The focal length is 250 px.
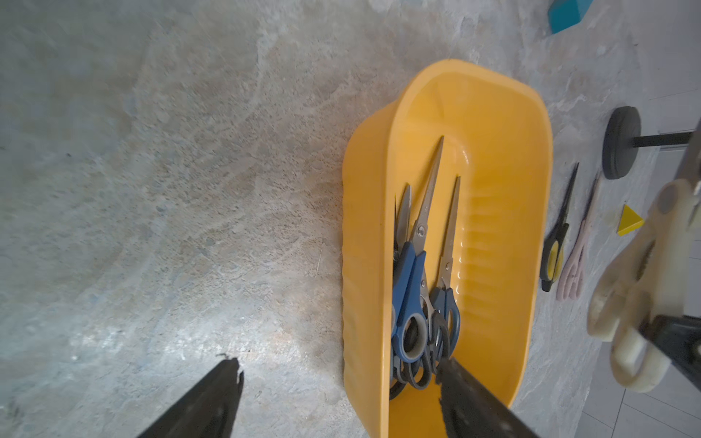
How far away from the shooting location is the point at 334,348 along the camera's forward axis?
183mm

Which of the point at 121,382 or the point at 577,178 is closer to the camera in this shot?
the point at 121,382

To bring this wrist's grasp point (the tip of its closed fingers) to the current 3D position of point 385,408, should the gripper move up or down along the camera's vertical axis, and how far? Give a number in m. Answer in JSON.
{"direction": "down", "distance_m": 0.040}

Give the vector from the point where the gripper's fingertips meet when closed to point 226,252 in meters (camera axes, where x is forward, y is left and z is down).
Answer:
(0.042, 0.065, -0.037)

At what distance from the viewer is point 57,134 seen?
100 mm

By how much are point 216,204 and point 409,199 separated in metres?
0.13

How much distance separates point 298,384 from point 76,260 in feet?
0.46

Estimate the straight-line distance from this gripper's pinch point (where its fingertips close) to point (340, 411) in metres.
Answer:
0.13

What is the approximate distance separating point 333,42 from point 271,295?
152 mm

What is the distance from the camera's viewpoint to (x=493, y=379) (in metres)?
0.21

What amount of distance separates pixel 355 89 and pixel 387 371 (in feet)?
0.53

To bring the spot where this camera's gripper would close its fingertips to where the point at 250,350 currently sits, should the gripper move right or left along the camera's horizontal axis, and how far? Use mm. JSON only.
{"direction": "left", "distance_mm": 57}

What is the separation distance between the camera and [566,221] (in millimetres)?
360

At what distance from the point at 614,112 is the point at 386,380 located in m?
0.55

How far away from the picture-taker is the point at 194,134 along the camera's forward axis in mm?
123

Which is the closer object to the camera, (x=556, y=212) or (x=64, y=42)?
(x=64, y=42)

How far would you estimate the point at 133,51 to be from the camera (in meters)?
0.11

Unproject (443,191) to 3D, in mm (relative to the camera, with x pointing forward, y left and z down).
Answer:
(211, -87, -28)

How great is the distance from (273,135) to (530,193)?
196 mm

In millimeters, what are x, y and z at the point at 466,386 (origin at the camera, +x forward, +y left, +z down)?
(72, -37, 44)

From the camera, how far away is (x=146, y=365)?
0.12 metres

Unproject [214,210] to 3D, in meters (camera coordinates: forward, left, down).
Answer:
(0.132, 0.069, -0.008)

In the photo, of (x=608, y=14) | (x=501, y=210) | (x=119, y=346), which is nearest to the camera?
(x=119, y=346)

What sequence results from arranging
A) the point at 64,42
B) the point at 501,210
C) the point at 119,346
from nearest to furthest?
the point at 64,42 → the point at 119,346 → the point at 501,210

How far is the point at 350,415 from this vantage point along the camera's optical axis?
19.9 centimetres

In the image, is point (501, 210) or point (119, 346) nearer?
point (119, 346)

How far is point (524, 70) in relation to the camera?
25.5 centimetres
